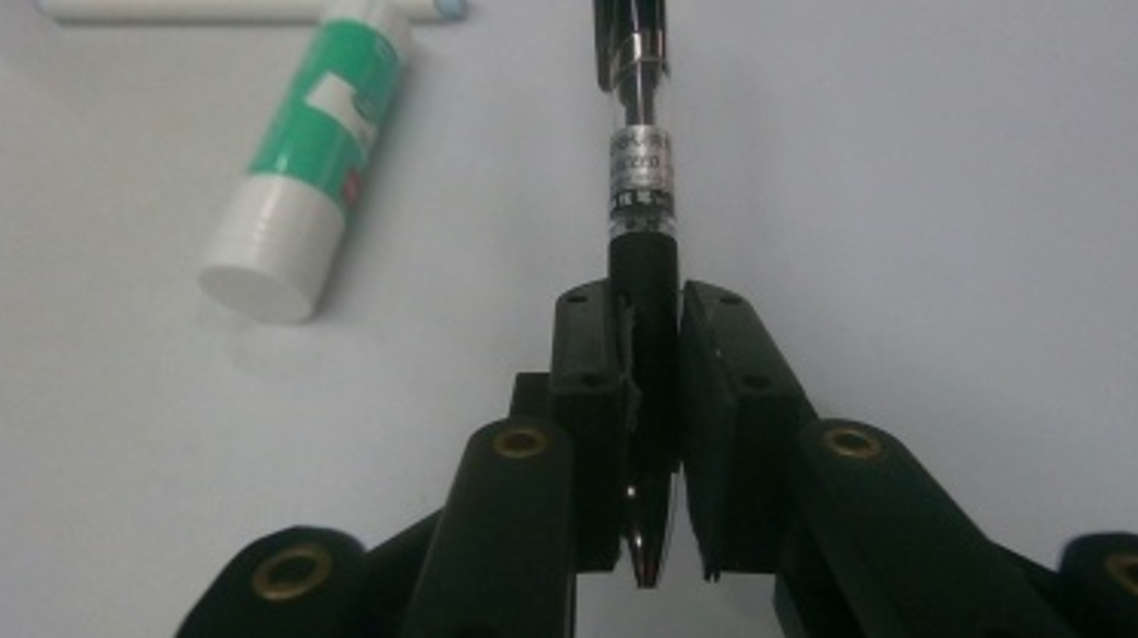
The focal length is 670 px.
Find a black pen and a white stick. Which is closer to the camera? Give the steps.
Black pen: at (630, 193), depth: about 11.0 cm
White stick: at (80, 1), depth: about 22.0 cm
Comparison: 11.0 < 22.0
Closer: black pen
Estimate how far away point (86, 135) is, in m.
0.199
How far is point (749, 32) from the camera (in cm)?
20.5
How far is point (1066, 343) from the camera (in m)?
0.146
